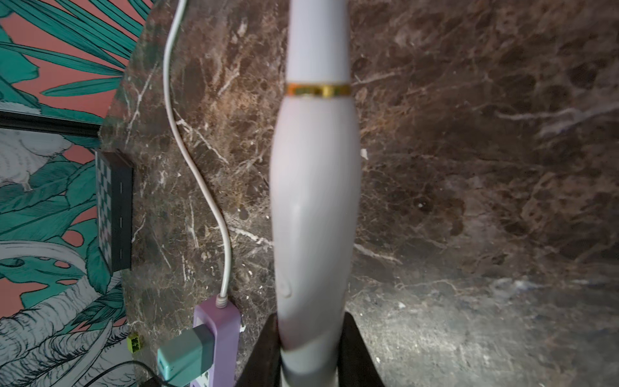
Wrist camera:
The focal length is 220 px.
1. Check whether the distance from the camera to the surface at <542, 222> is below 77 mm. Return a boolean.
false
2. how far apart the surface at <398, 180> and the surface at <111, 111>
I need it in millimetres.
677 mm
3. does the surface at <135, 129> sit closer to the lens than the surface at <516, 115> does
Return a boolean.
false
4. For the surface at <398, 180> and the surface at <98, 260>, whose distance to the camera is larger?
the surface at <98, 260>
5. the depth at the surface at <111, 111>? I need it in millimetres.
519 mm
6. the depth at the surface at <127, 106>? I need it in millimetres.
443 mm
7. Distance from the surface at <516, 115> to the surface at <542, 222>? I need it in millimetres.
48 mm
